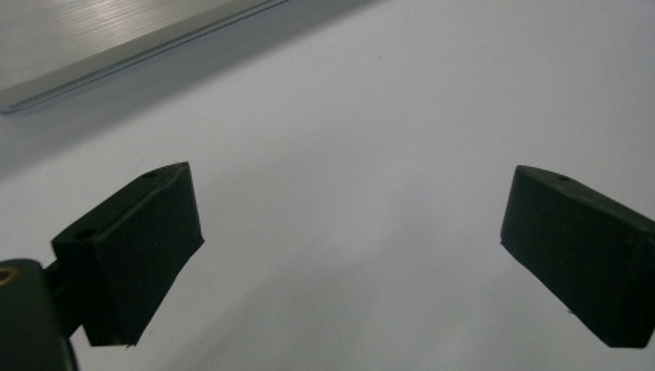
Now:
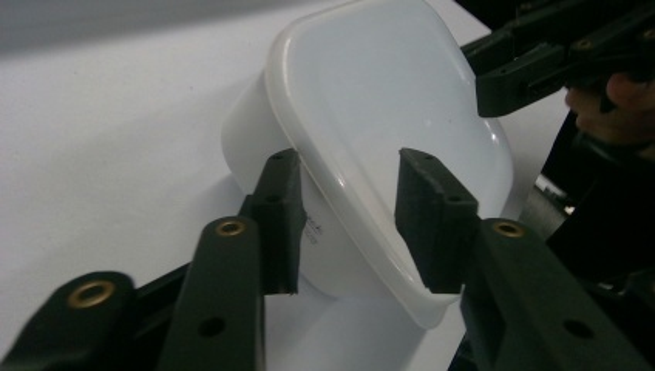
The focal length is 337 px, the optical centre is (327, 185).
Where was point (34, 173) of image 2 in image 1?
[286, 136]
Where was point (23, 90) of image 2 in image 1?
[264, 80]
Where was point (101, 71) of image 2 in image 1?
[308, 57]
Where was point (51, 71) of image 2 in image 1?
[277, 64]
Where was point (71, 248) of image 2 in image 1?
[326, 187]
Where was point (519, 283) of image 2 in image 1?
on the gripper
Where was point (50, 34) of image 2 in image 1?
[269, 38]
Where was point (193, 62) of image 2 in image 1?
[374, 37]
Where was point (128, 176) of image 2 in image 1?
[351, 132]
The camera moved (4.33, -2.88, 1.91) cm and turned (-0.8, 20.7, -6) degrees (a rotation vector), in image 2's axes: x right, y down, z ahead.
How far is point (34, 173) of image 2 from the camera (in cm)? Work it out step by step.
Same point in image 1: (286, 136)
Lens distortion: small
Corrected for the turn = (286, 136) rotated by (0.8, -20.7, 6) degrees = (157, 114)
Parallax in x = 157 − 34 = 123 px
Pixels from centre = 157 − 327 = -170 px
Depth = (focal length × move right − pixels from centre × move ahead) ÷ parallax = (337 × 4.33 − (-170) × 1.91) ÷ 123 = (1459.21 − (-324.7)) ÷ 123 = 1783.91 ÷ 123 = 14.5 cm
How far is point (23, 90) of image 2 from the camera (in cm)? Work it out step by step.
Same point in image 1: (264, 80)
Lens distortion: small
Corrected for the turn = (264, 80) rotated by (0.8, -20.7, 6) degrees = (136, 45)
Parallax in x = 136 − 23 = 113 px
Pixels from centre = 136 − 327 = -191 px
Depth = (focal length × move right − pixels from centre × move ahead) ÷ parallax = (337 × 4.33 − (-191) × 1.91) ÷ 113 = (1459.21 − (-364.81)) ÷ 113 = 1824.02 ÷ 113 = 16.1 cm
